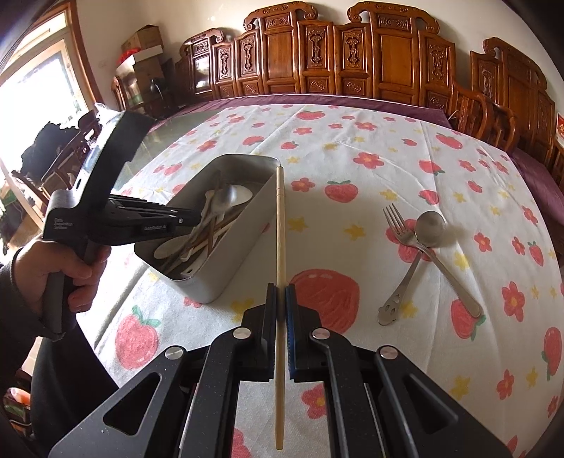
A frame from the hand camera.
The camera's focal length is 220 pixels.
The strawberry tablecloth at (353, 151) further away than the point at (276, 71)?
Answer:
No.
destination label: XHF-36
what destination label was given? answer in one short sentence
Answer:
the destination label is XHF-36.
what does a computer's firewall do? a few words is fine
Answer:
blocks unwanted network traffic
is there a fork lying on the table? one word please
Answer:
yes
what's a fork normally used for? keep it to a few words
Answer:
picking up and eating food
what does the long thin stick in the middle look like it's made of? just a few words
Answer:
light-colored wood
